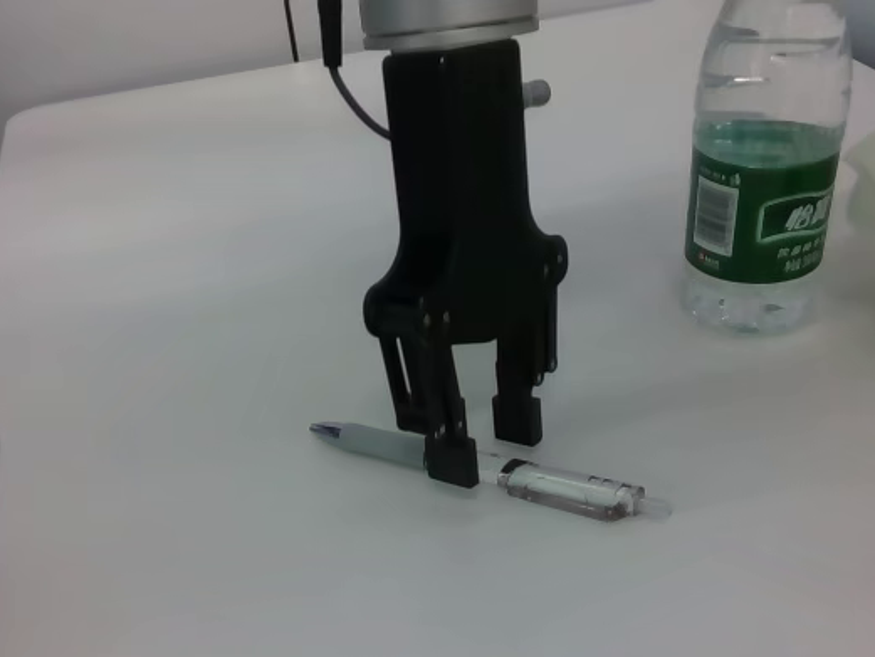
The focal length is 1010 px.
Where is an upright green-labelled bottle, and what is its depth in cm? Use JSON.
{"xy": [763, 160], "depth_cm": 40.3}
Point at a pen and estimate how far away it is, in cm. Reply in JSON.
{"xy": [544, 484], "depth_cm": 38.2}
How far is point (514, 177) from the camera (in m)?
0.32
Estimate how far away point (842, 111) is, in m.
0.40
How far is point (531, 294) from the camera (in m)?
0.34
